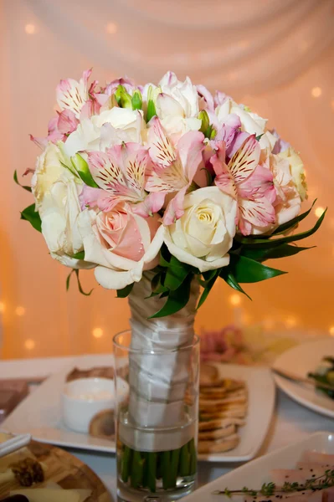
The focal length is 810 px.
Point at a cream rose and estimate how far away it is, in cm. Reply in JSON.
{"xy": [59, 207], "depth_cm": 65.6}
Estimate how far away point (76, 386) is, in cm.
95.5
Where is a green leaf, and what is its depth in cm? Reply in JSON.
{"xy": [281, 239], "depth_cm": 66.1}
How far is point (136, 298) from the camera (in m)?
0.70
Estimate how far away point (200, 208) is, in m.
0.62
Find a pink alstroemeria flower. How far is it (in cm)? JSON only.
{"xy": [173, 166], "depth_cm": 60.5}
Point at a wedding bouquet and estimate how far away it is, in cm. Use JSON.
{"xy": [165, 234], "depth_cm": 61.6}
